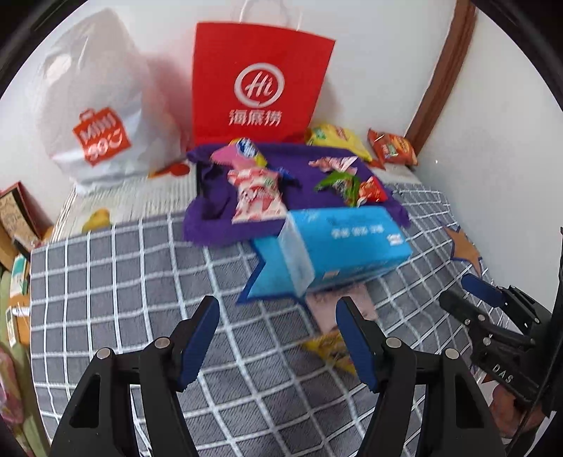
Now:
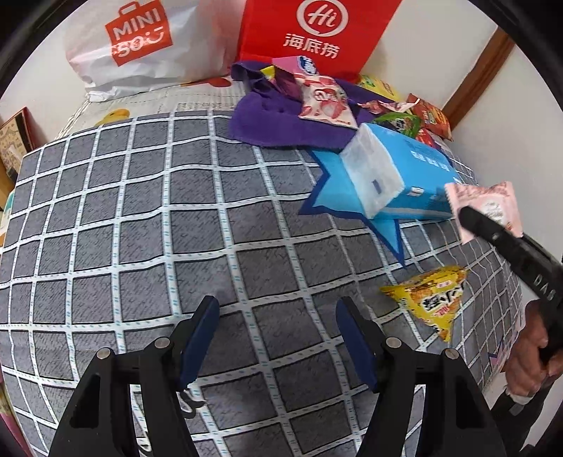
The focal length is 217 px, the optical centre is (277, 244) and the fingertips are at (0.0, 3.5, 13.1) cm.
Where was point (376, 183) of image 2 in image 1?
[299, 269]
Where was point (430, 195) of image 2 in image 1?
[351, 269]
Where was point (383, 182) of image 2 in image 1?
[303, 270]
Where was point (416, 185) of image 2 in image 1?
[329, 269]
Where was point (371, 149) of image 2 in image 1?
[294, 239]
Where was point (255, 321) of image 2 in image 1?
[206, 383]
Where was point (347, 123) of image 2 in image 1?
[277, 212]
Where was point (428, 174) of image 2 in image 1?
[347, 251]
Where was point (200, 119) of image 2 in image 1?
[161, 225]
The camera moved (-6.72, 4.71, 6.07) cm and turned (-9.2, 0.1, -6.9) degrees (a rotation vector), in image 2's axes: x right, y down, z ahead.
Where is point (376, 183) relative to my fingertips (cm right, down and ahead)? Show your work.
Match in image 1: (299, 269)
Lens distortion: too large to triangulate
Estimated depth ~ 17.5 cm
Right of the camera ~ 8.9 cm
Down from the camera ~ -5.5 cm
Offset = (right, down, depth) - fingertips = (8.9, -5.5, 17.5) - (0.0, 3.5, 13.1) = (8.9, -9.0, 4.4) cm
Would the fingertips close on that exact spot? no
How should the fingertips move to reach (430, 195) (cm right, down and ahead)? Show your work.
Match in image 1: (351, 269)
Lens distortion: too large to triangulate
Estimated depth ~ 16.0 cm
Right of the camera ~ 14.1 cm
Down from the camera ~ -4.4 cm
Offset = (right, down, depth) - fingertips = (14.1, -4.4, 16.0) - (0.0, 3.5, 13.1) = (14.1, -7.9, 2.9) cm
Would the fingertips close on that exact spot? no
